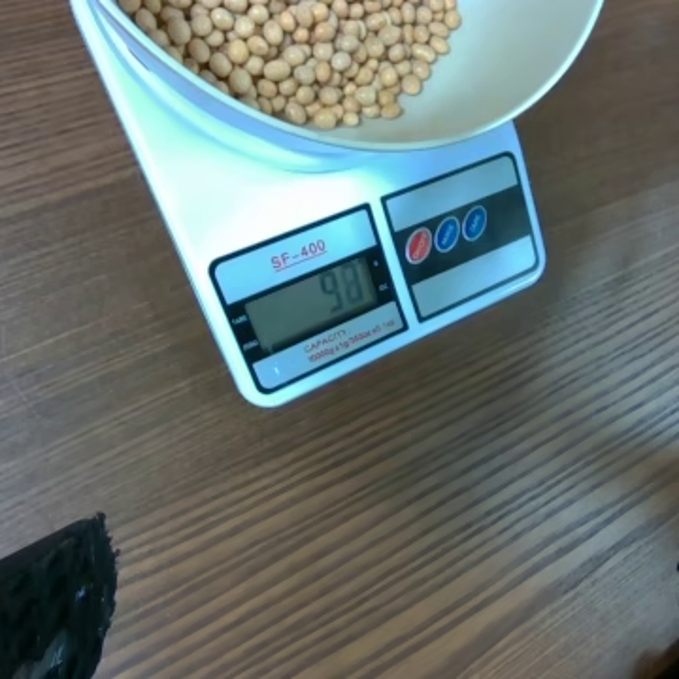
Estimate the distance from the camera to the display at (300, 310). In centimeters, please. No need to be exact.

24 cm.

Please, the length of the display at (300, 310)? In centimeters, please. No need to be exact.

Probably 5 cm.

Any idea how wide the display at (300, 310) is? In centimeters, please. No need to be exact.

It's about 2 cm across.

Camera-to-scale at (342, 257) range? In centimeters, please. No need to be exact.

24 cm.

